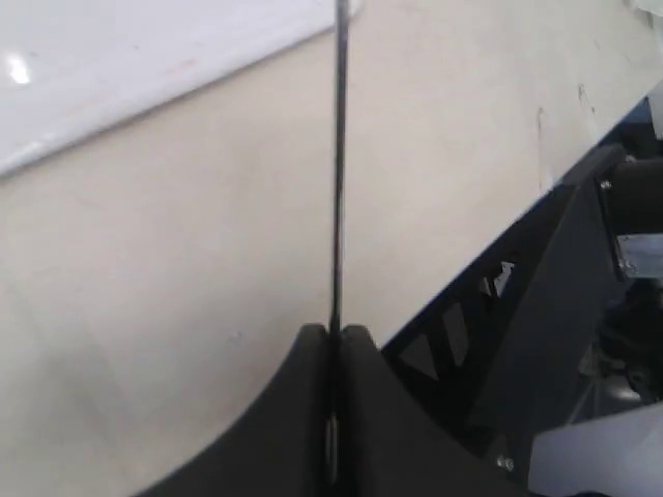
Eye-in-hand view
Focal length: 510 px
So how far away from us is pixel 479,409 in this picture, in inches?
14.6
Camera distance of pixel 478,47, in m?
0.314
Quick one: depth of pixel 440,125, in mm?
279
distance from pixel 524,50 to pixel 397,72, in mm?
152
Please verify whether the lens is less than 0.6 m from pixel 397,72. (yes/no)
yes
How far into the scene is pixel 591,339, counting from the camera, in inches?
15.4
